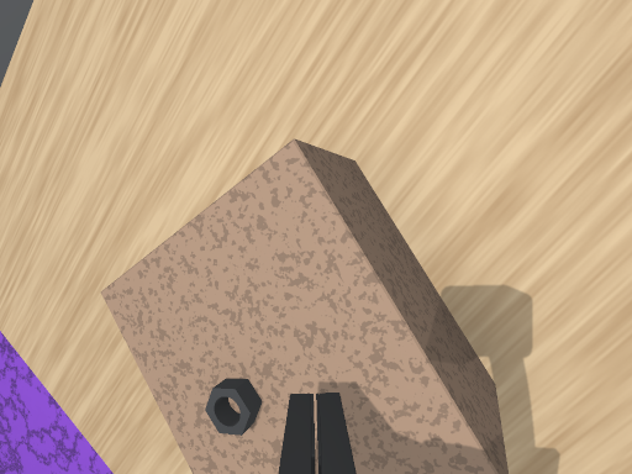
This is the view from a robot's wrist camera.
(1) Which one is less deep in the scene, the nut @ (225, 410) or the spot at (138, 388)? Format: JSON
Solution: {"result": "nut @ (225, 410)"}
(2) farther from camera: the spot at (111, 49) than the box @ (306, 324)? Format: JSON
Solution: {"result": true}
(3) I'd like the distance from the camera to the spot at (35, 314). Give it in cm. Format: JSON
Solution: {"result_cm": 35.1}
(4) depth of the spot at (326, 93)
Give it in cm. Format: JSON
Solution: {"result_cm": 23.6}
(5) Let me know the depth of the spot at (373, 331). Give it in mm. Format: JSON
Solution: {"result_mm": 145}
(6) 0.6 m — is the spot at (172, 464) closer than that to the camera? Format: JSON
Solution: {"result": true}
